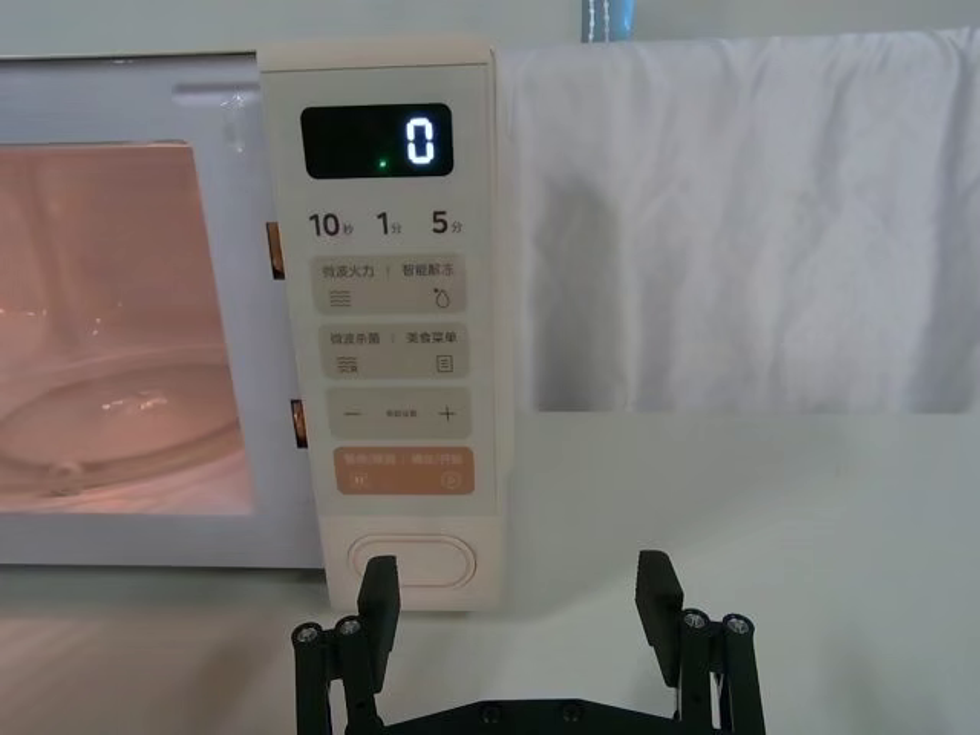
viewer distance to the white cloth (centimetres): 54.0
